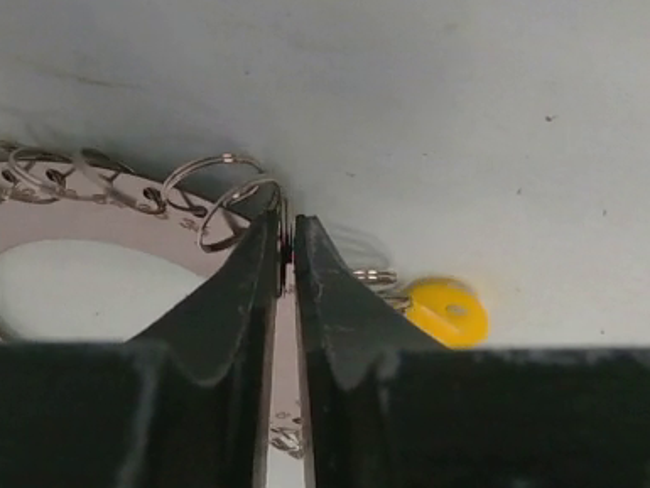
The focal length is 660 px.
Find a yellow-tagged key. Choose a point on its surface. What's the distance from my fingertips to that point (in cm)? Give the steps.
Where the fingertips would meet: pixel (282, 230), depth ≈ 14.9 cm
Yellow-tagged key: pixel (444, 308), depth ≈ 16.6 cm
Forward = object depth - fingertip depth = 16.6 - 14.9 = 1.7 cm
Right of the fingertips ≈ 4.1 cm
Down from the fingertips ≈ 2.2 cm
Distance = √(forward² + right² + down²) = √(1.7² + 4.1² + 2.2²) = 5.0 cm
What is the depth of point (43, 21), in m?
0.13
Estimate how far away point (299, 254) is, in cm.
12.9
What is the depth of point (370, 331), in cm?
8.3
